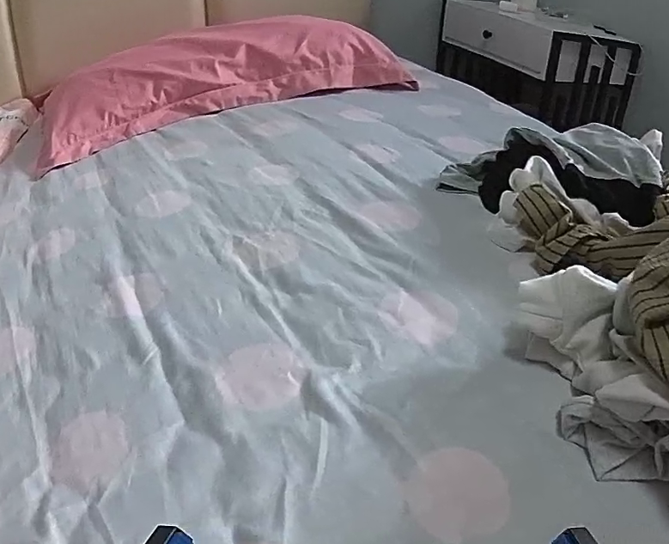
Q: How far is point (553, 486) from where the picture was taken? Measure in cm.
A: about 31.0 centimetres
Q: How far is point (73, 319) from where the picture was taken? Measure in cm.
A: about 47.5 centimetres
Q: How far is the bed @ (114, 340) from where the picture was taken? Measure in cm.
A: about 44.7 centimetres
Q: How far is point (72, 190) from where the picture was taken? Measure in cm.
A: about 70.3 centimetres
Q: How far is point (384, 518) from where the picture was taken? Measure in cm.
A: about 30.2 centimetres
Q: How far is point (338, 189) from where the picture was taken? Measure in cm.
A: about 64.8 centimetres
